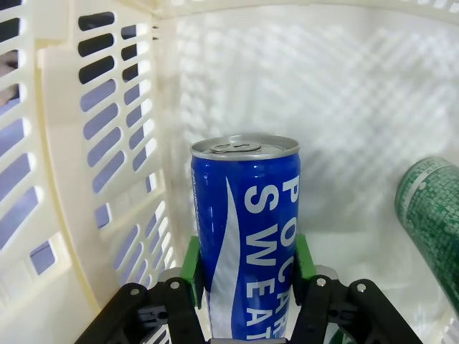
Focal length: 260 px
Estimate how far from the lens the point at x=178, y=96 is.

14.9 cm

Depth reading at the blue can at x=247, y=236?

10.6 cm

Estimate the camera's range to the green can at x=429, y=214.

10.2 cm

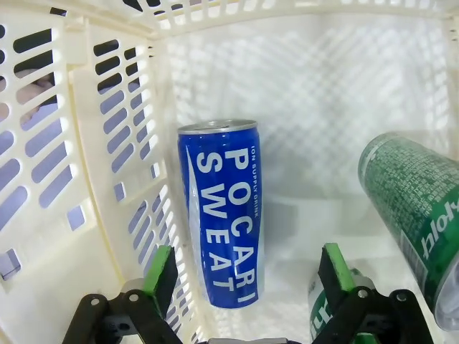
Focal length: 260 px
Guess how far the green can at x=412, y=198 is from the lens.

9.6 cm

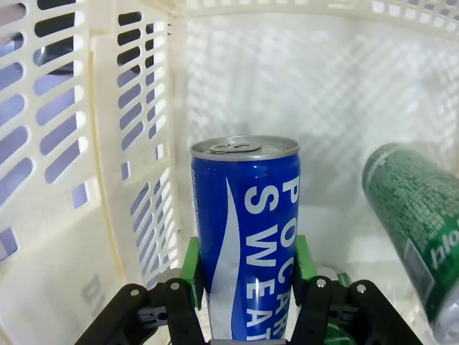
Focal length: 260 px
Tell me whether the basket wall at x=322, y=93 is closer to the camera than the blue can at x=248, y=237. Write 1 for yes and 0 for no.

0

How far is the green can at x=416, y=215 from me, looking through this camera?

9.0 cm

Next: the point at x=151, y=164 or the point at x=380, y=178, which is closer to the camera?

The point at x=380, y=178

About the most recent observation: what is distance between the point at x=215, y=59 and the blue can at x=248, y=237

12.7 cm

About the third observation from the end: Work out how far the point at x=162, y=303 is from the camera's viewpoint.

9.3 cm

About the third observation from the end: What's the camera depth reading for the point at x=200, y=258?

12.5 cm

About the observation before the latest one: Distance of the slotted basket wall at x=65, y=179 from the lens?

10.3 cm

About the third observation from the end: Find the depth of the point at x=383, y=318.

7.1 cm

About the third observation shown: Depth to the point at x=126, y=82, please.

12.7 cm

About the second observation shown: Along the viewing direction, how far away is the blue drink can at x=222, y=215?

14.4 cm

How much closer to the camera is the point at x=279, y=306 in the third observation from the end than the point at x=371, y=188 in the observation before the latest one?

2.5 cm

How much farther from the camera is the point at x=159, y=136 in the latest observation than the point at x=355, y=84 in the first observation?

4.9 cm

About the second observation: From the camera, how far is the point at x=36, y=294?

7.8 cm

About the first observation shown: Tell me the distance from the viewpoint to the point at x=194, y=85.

14.5 cm

